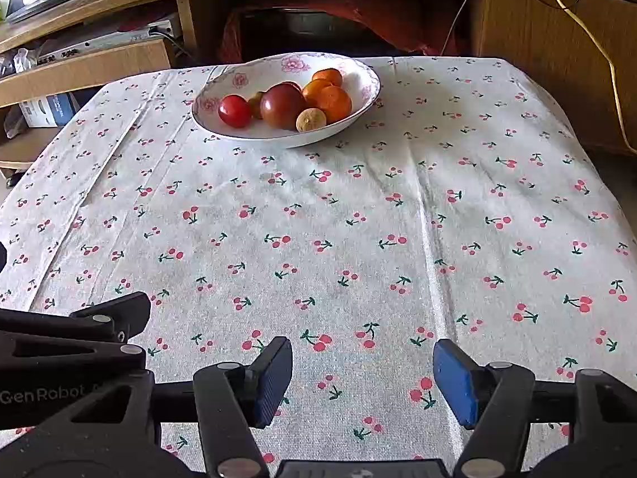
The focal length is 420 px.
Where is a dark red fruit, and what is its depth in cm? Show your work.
Location: (282, 105)
Edges: (269, 125), (295, 83)
Size in the image = sqrt((295 - 269)^2 + (125 - 83)^2) = 49 px
Actual size: about 4.4 cm
Distance from the camera = focal length * actual size / size in the image = 420 * 4.4 / 49 = 37.7 cm
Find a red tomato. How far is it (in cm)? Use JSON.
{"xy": [234, 110], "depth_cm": 36.2}
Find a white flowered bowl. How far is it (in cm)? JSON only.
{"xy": [362, 76], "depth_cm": 39.8}
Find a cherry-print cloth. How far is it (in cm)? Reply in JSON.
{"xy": [362, 232], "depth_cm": 28.9}
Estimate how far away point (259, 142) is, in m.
0.322
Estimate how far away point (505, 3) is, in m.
0.440
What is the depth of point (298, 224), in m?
0.297
